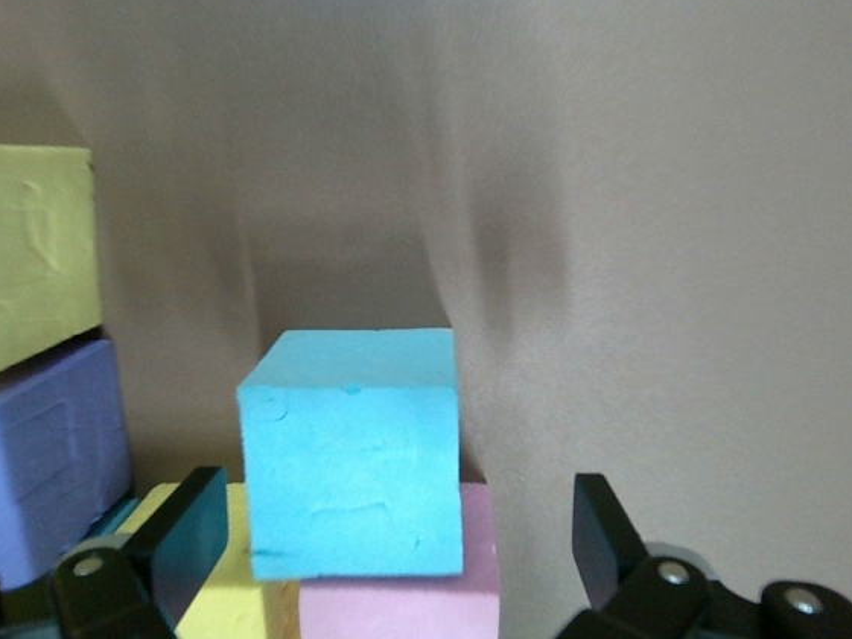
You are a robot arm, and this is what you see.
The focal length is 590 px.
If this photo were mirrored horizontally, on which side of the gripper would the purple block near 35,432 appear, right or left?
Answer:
right
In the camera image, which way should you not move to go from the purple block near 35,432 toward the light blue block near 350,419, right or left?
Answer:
left
